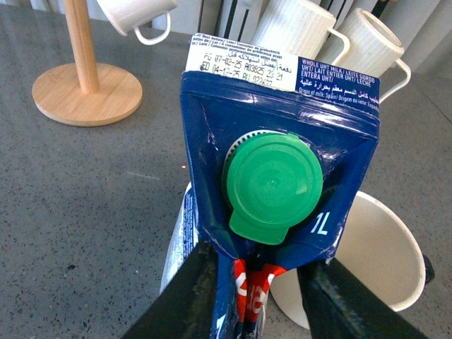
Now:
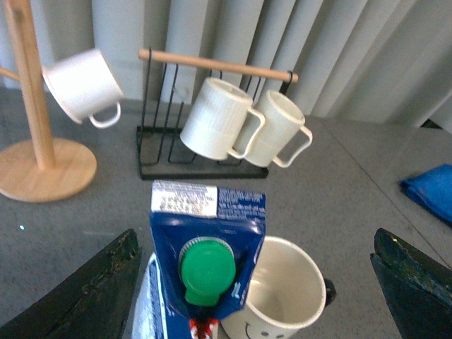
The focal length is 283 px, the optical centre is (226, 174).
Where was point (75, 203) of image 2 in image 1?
[116, 132]
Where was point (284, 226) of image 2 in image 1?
hidden
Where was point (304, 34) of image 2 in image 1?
out of view
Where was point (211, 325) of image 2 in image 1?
[271, 276]
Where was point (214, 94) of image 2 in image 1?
[287, 3]
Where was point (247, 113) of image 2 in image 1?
[327, 34]
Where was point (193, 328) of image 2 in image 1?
[241, 275]
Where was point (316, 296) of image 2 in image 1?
[408, 274]
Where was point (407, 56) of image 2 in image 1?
out of view
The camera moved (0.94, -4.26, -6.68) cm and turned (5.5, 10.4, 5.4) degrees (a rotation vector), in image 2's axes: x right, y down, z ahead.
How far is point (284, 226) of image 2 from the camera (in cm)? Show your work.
In image 1: hidden, so can't triangulate
Depth: about 44.6 cm
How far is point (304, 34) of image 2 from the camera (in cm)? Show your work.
In image 1: out of view, so can't triangulate
Depth: about 57.9 cm
